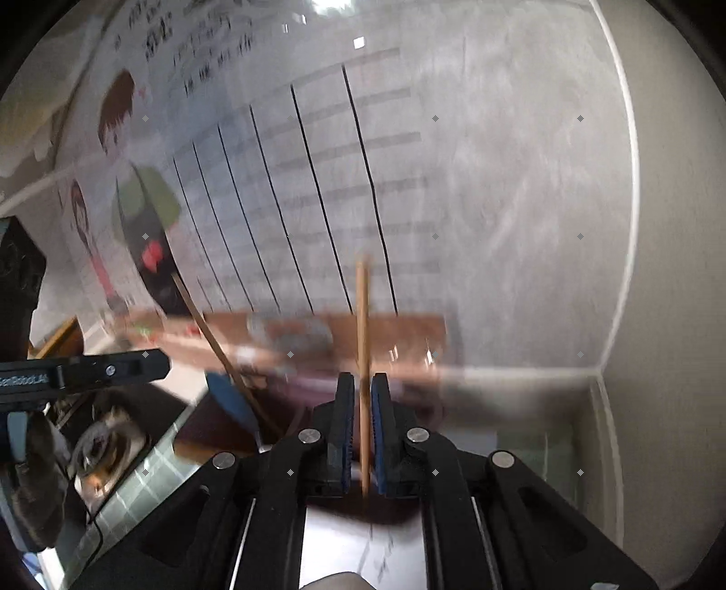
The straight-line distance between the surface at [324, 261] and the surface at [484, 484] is 19.6 cm.
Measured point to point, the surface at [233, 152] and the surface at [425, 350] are 24.0 cm apart.
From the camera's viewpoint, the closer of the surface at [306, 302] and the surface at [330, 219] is the surface at [330, 219].
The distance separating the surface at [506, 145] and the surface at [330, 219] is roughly 13.5 cm.
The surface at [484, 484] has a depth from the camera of 6.3 cm.
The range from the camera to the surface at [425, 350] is 23.7 cm.
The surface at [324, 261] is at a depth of 22.5 cm.
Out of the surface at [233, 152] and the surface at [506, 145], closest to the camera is the surface at [506, 145].
